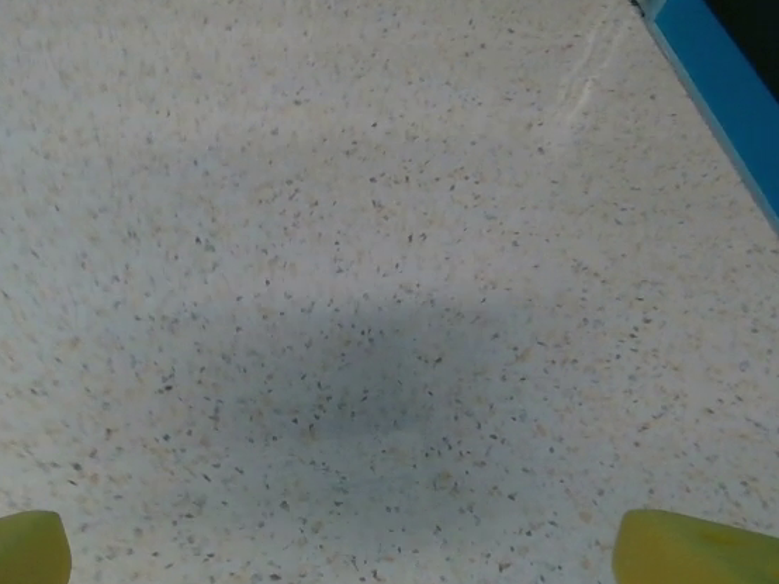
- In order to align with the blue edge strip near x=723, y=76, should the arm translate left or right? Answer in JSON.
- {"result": "right"}
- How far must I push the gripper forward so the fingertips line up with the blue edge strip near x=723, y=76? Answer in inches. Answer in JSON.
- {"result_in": 13.3}
